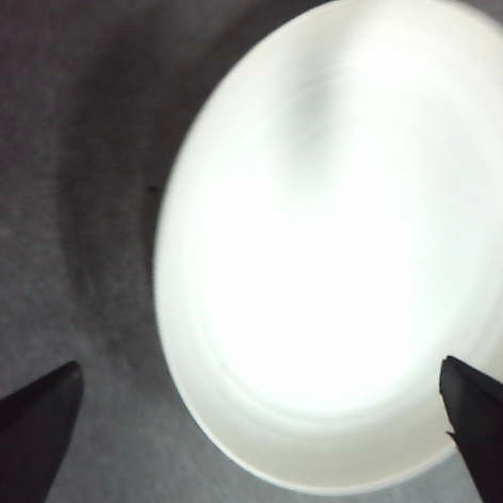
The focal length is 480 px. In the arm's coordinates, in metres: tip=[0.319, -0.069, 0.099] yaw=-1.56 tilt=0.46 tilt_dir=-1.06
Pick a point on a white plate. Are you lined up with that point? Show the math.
White plate: pixel (362, 244)
Where the gripper would land: (197, 312)
Error right in the picture ≈ 0.080 m
Error up in the picture ≈ 0.021 m
Picture right, in the arm's axes = (cos(yaw), sin(yaw)) = (cos(-1.56), sin(-1.56)) = (0.011, -1.000)
Picture up, in the arm's axes = (-sin(yaw), cos(yaw)) = (1.000, 0.011)
Move = error right × picture right + error up × picture up = 0.080 × (0.011, -1.000) + 0.021 × (1.000, 0.011) = (0.022, -0.080) m
Goal = tip + move = (0.319, -0.069) + (0.022, -0.080) = (0.341, -0.149) m
Distance to move = √(0.022² + (-0.080)²) = 0.083 m
Lined up (within 0.02 m)? 0.083 ≥ 0.02, so no
